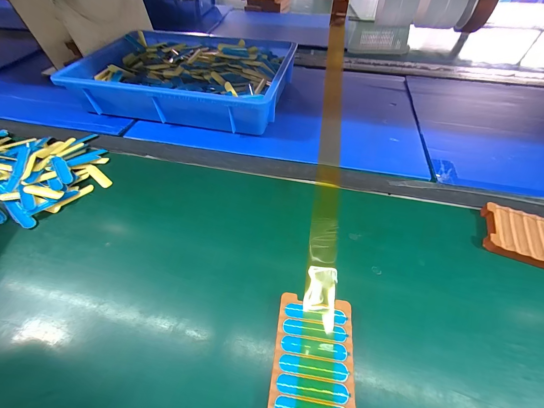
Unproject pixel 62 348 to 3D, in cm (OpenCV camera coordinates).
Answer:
(-21.4, 14.8, 25.0)

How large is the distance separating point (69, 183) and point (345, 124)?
0.489 meters

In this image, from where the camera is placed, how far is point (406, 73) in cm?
64.6

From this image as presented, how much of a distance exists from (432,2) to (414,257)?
1.595 ft

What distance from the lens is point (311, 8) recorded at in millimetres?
1082

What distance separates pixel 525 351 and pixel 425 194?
21.0 cm

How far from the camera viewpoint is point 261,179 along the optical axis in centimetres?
40.5

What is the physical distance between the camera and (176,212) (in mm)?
360

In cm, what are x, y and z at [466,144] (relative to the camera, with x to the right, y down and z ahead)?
(36.1, -11.0, 45.2)

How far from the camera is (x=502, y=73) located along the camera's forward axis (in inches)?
24.96

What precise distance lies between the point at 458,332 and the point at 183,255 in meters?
0.327

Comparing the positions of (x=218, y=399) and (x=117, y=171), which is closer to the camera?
(x=218, y=399)

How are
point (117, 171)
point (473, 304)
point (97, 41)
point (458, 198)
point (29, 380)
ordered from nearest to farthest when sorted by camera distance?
point (29, 380) < point (473, 304) < point (458, 198) < point (117, 171) < point (97, 41)

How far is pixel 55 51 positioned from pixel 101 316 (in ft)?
2.405

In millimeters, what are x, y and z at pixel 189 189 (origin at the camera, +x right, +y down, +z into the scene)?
(-132, -23, 390)

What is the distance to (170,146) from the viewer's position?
17.77 inches

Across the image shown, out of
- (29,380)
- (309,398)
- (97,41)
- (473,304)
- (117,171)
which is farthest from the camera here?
(97,41)

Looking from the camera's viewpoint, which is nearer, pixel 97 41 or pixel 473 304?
pixel 473 304

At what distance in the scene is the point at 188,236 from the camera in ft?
1.113

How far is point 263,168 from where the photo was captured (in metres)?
0.418

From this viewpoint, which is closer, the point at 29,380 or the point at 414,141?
the point at 29,380

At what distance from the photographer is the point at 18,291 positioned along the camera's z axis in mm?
284

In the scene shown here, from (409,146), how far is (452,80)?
324mm
